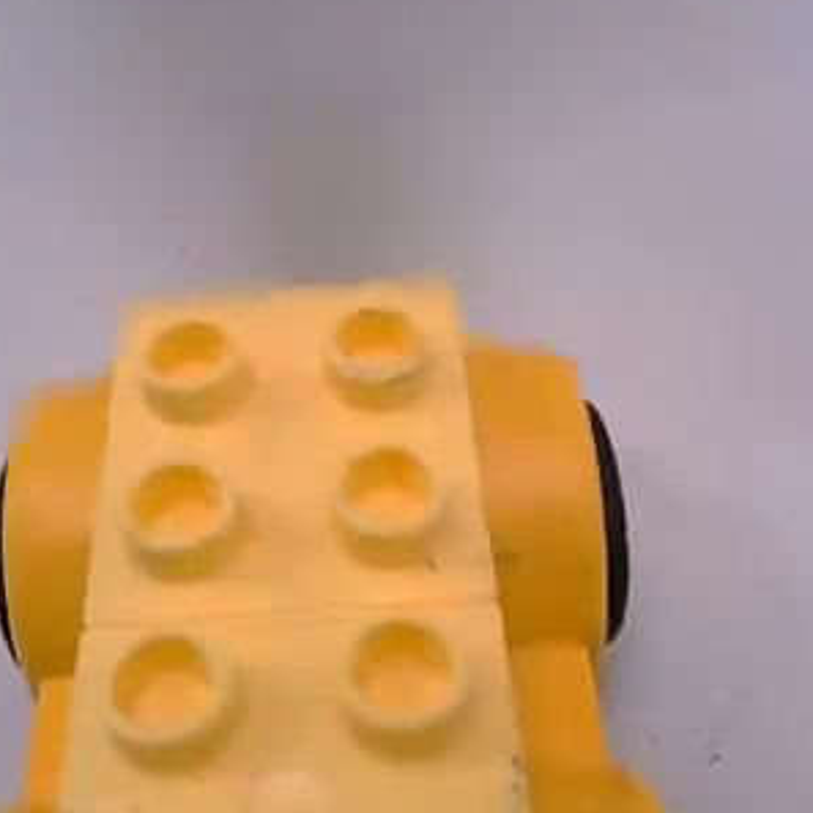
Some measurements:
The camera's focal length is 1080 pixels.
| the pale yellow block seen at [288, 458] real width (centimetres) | 3.1 |
